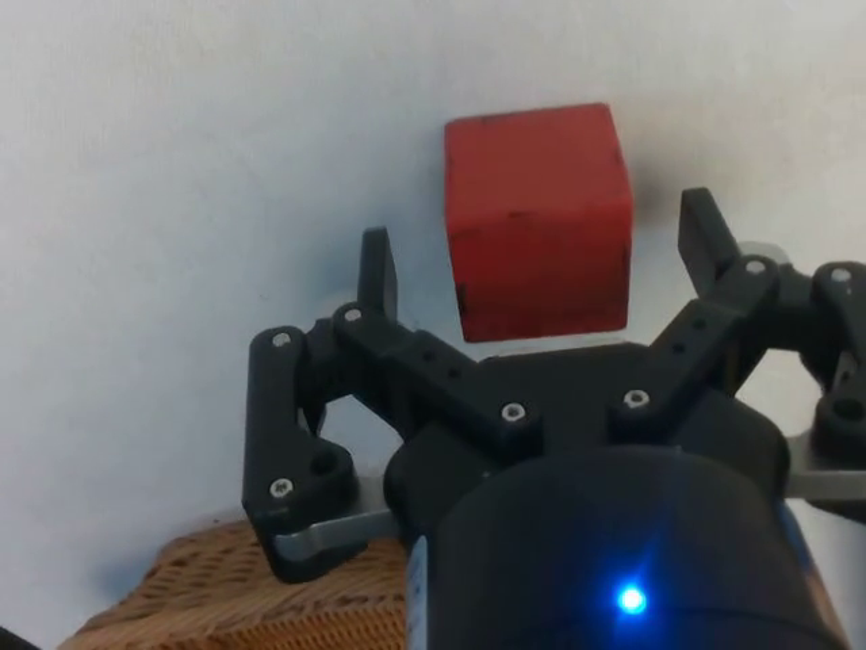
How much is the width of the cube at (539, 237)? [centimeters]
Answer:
5 centimeters
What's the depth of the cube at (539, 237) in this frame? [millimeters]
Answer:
208 millimeters
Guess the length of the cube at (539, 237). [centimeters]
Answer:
7 centimeters
